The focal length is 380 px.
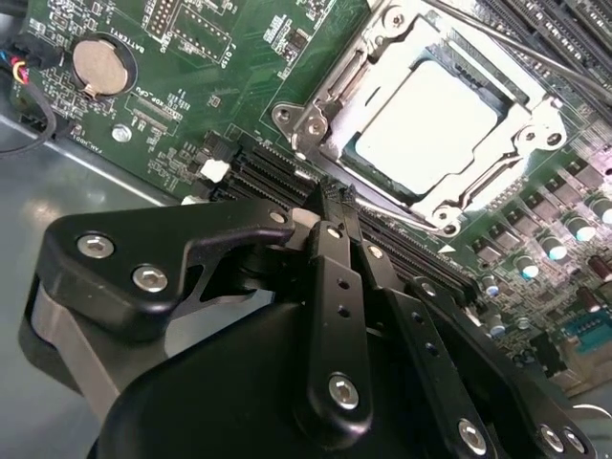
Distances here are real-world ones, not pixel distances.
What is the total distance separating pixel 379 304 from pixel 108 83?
0.13 metres

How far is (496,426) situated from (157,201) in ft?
0.49

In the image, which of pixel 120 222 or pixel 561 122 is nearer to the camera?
pixel 120 222

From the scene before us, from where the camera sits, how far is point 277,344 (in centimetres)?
7.5

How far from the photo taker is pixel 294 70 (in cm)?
14.1

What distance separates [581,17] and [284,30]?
3.93 inches

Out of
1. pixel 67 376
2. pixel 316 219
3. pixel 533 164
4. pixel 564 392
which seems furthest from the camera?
pixel 564 392

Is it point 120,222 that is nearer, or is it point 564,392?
point 120,222

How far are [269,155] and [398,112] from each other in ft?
0.18

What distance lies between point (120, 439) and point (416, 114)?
132 mm

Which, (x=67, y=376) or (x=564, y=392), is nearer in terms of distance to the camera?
(x=67, y=376)

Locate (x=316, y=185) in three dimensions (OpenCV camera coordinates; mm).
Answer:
(5, -17, 157)

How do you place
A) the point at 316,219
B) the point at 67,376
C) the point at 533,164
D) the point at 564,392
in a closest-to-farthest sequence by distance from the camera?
the point at 67,376, the point at 316,219, the point at 533,164, the point at 564,392

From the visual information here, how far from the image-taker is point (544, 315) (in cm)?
21.0

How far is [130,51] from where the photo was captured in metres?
0.14

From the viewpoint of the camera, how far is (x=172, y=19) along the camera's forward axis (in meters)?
0.13

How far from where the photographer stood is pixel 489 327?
0.21 meters

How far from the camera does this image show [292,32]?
0.440 feet

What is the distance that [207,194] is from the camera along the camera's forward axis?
156 mm

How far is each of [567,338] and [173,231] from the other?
232 millimetres

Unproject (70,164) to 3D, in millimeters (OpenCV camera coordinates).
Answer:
(-97, -26, 157)

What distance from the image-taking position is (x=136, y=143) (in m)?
0.16

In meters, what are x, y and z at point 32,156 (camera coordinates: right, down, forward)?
(-0.107, -0.028, 0.148)
